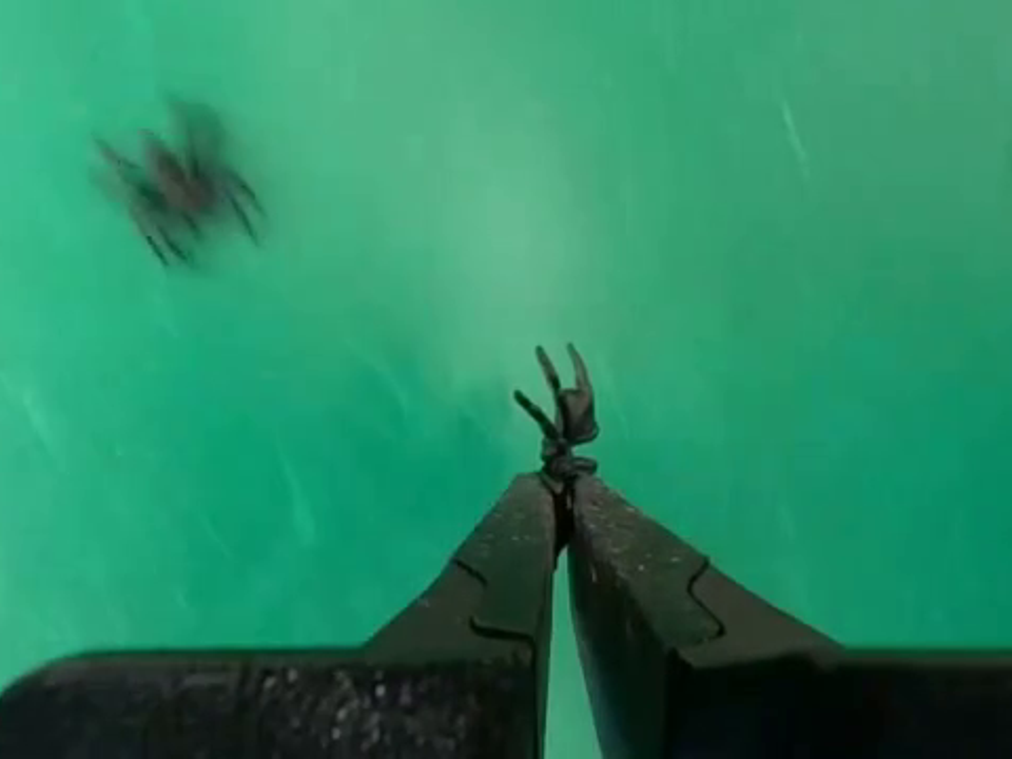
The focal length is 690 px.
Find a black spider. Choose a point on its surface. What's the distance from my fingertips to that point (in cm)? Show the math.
Where the fingertips would meet: at (560, 505), depth ≈ 11.0 cm
Black spider: at (184, 186), depth ≈ 14.6 cm
Forward = object depth − fingertip depth = 14.6 − 11.0 = 3.6 cm
Right of the fingertips ≈ -7.7 cm
Down from the fingertips ≈ -6.2 cm
Distance = √(forward² + right² + down²) = √(3.6² + (-7.7)² + (-6.2)²) = 10.5 cm
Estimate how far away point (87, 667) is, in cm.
3.5
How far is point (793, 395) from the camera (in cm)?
16.6
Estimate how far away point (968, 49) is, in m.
0.172
